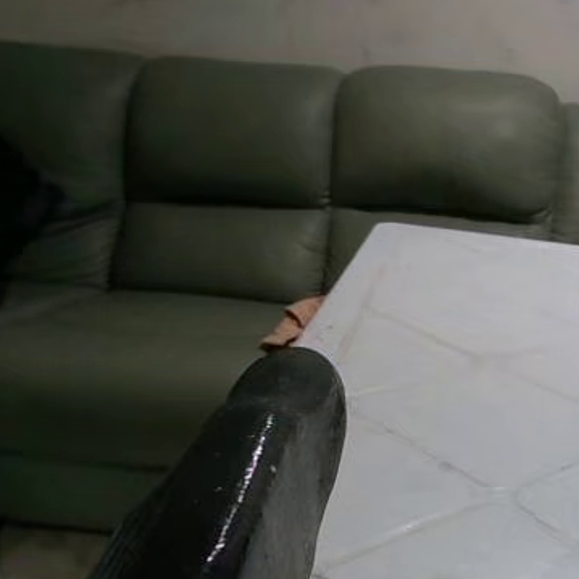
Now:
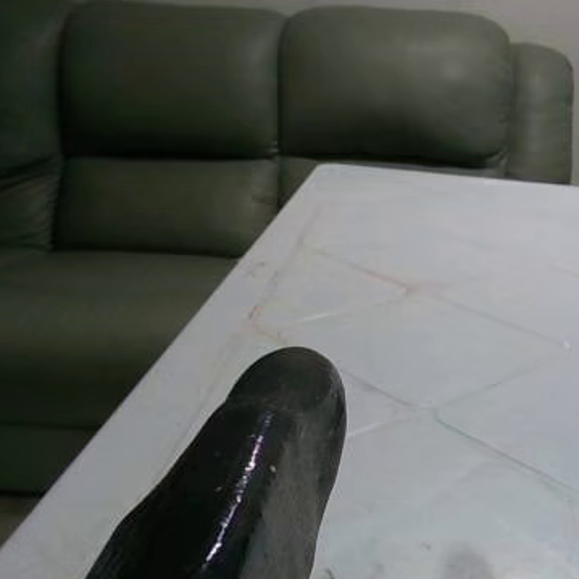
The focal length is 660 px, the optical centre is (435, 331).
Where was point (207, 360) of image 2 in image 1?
hidden
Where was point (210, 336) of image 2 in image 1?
hidden
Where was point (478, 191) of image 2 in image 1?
[532, 253]
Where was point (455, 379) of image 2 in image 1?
[529, 459]
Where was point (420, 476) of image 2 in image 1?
[503, 566]
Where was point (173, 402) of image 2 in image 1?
hidden
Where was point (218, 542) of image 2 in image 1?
on the gripper
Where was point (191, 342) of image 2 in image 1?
hidden
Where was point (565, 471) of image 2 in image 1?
out of view
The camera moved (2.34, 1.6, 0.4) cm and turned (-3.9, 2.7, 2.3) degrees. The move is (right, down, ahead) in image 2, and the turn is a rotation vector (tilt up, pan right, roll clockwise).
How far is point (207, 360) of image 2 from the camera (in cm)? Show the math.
Same point in image 1: hidden, so can't triangulate
Depth by eye ≈ 33.8 cm
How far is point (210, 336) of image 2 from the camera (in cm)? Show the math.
Same point in image 1: hidden, so can't triangulate
Depth by eye ≈ 36.4 cm
